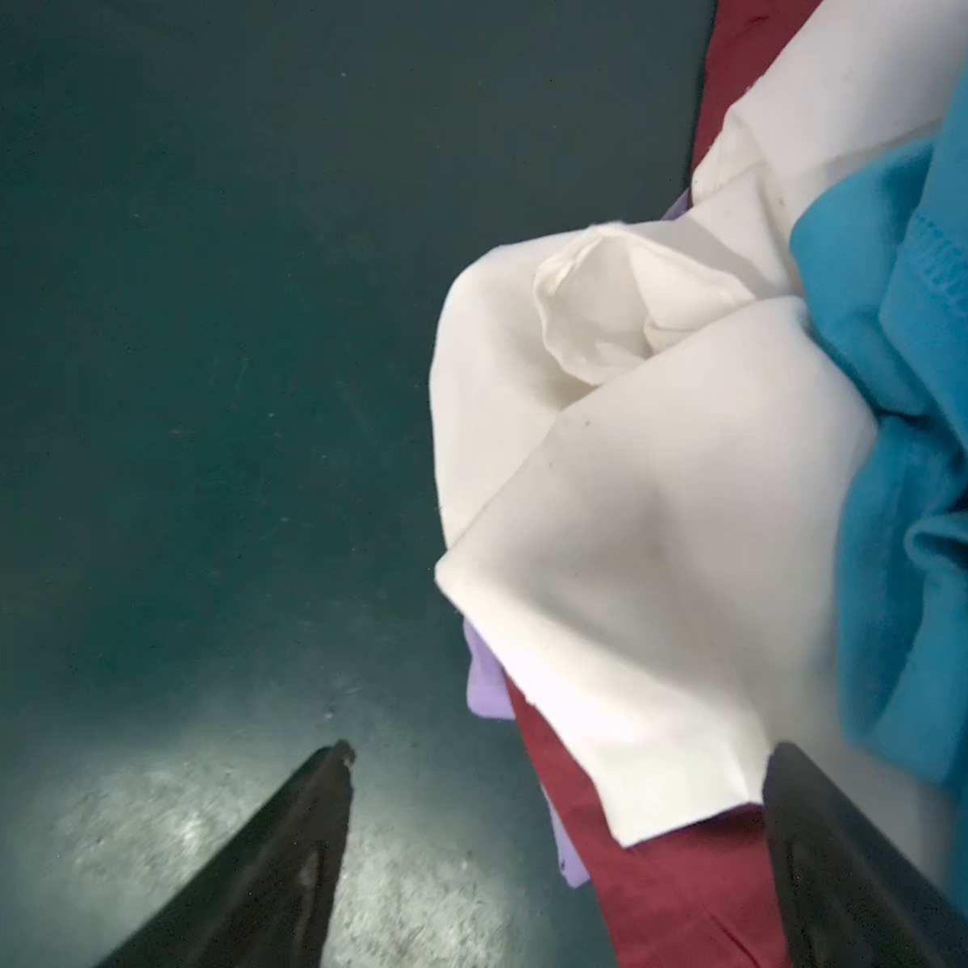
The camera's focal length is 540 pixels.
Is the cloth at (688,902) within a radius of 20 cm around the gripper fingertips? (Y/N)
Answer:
Y
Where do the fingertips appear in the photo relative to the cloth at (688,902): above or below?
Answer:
above
